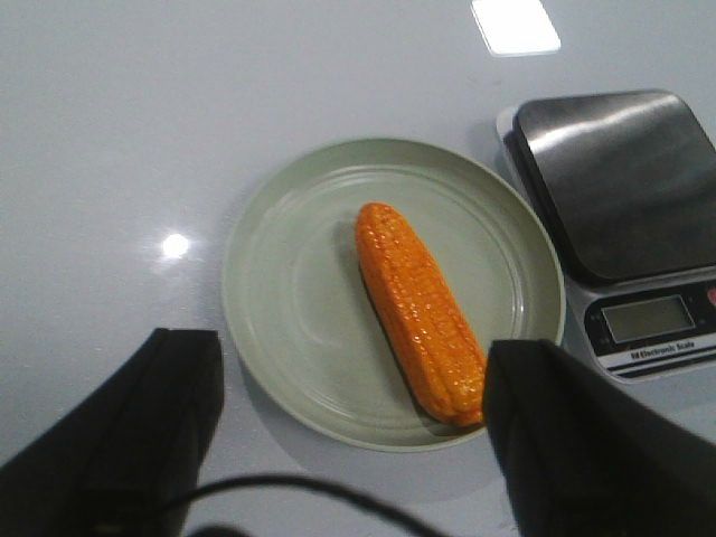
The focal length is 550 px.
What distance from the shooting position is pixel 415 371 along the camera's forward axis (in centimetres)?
27.9

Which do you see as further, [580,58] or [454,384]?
[580,58]

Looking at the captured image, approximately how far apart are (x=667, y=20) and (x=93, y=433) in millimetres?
579

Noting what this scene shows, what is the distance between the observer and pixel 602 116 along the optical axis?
38.1 cm

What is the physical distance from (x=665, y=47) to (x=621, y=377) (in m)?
0.326

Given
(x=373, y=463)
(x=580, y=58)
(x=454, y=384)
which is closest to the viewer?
(x=454, y=384)

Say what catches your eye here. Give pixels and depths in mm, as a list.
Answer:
- scale [627,214]: 343 mm
- plate [292,291]: 322 mm
- corn [416,308]: 288 mm

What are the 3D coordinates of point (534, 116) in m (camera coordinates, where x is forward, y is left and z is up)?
(0.372, -0.118, 0.086)

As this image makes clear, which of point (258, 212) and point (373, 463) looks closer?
point (373, 463)

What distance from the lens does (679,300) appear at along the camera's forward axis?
1.097 ft

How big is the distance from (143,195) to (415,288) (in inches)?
7.27

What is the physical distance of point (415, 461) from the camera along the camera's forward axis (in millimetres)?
294

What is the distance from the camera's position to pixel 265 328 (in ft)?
1.002

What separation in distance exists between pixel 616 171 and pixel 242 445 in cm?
28.3

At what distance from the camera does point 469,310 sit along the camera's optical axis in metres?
0.333

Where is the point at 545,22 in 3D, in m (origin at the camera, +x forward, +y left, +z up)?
(0.480, -0.162, 0.192)

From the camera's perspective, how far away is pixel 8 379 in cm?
28.8

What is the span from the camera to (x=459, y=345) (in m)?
0.280
